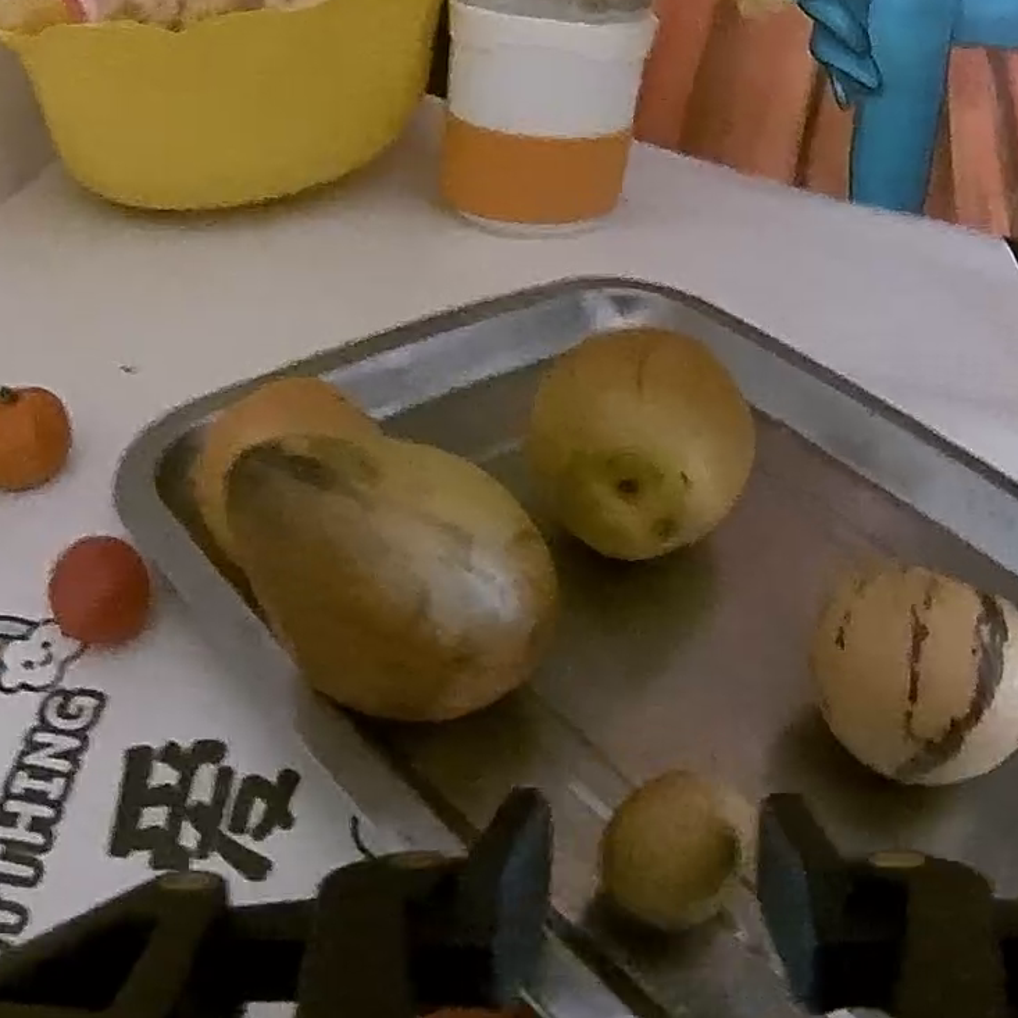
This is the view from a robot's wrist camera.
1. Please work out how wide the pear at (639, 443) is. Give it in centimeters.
5.5 cm
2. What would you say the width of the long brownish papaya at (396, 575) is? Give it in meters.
0.048 m
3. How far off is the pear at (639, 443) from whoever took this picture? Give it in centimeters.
22.6 cm
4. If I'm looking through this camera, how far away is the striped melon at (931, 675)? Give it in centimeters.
18.7 cm
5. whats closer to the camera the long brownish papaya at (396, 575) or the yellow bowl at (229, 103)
the long brownish papaya
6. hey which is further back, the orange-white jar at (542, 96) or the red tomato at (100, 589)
the orange-white jar
